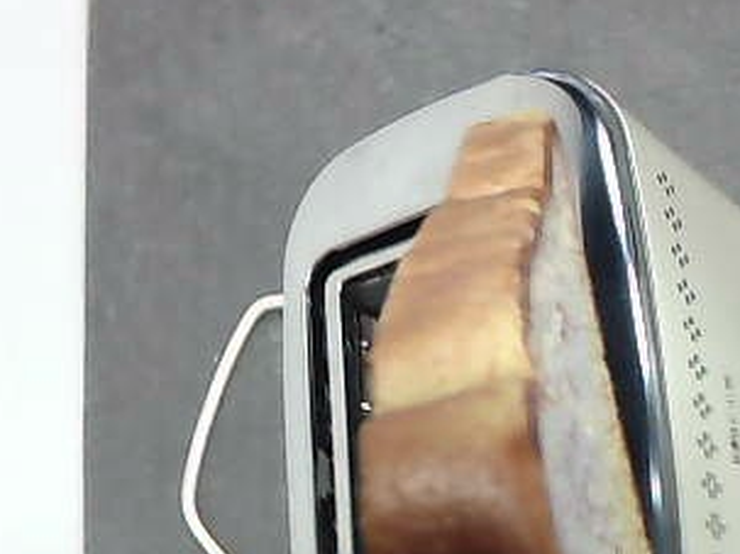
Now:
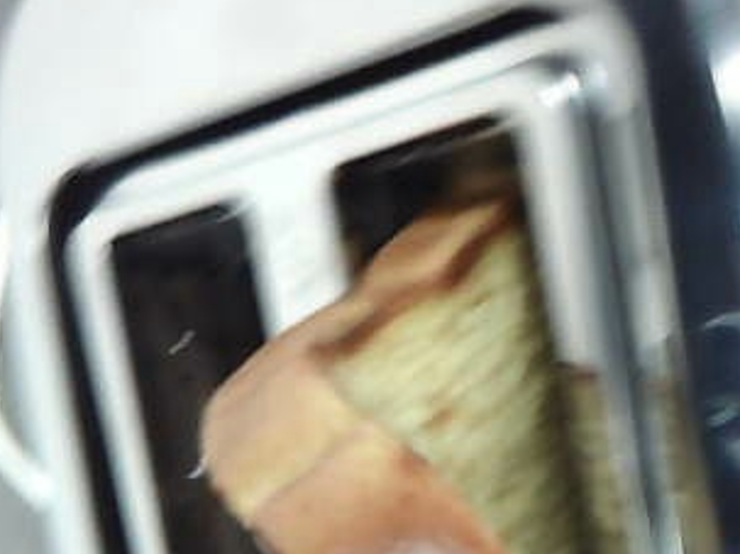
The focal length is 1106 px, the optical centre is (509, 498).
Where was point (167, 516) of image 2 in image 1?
[348, 415]
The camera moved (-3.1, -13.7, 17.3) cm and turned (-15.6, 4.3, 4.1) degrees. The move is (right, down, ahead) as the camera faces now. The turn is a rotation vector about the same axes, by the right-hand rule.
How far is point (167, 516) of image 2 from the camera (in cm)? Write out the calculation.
Same point in image 1: (348, 415)
Lens distortion: small
Corrected for the turn = (348, 415) rotated by (15.6, -4.3, -4.1) degrees = (232, 110)
Parallax in y = 110 − 516 = -406 px
Pixels from centre = 110 − 498 = -388 px
Depth = (focal length × move down − pixels from centre × move ahead) / parallax = (1106 × (-13.7) − (-388) × 17.3) / (-406) = (-15152.2 − (-6712.4)) / (-406) = -8439.8 / (-406) = 20.8 cm
